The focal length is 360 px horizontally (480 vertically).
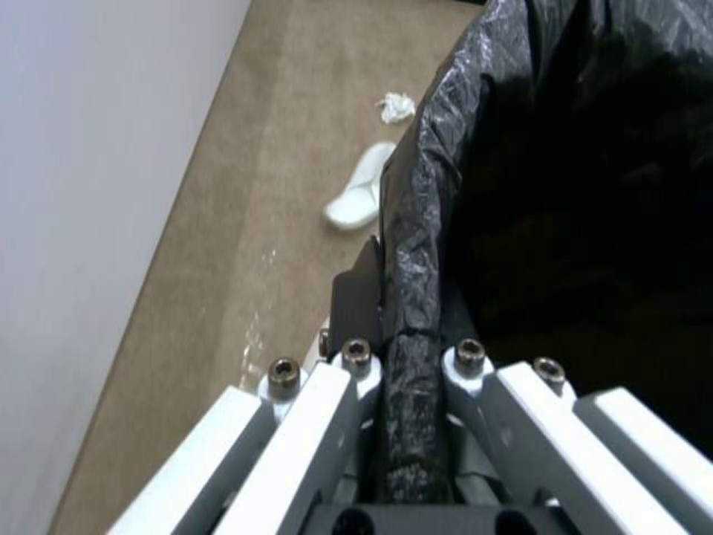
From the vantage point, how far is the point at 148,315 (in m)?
0.588

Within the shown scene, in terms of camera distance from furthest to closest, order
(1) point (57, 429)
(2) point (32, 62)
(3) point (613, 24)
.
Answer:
(1) point (57, 429) → (2) point (32, 62) → (3) point (613, 24)

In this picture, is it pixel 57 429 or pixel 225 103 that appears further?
pixel 225 103

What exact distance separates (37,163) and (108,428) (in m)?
0.272

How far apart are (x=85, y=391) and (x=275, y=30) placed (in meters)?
1.010

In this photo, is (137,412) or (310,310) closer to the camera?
(137,412)

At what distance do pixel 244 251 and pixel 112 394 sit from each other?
269mm

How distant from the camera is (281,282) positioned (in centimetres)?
65.0

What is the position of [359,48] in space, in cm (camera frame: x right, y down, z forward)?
(0.9, -53.3, 117.9)

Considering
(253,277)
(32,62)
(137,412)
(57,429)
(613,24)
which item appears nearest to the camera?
(613,24)

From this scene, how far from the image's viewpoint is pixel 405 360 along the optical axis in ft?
0.307

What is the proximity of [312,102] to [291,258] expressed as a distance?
432mm

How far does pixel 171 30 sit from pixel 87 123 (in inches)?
11.41

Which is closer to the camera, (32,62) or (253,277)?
(32,62)

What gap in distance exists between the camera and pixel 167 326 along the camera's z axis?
1.910 feet

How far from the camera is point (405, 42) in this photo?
1.243 meters

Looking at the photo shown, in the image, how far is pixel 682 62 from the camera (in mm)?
122

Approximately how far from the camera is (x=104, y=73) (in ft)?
1.585

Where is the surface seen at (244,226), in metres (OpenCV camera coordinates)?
(-0.220, -0.060, 0.714)

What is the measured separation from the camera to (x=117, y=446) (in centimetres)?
48.1

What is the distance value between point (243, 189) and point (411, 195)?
717 millimetres

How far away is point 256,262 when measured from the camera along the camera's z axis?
669mm

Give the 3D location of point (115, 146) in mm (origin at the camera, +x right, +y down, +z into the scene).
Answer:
(-345, -130, 516)
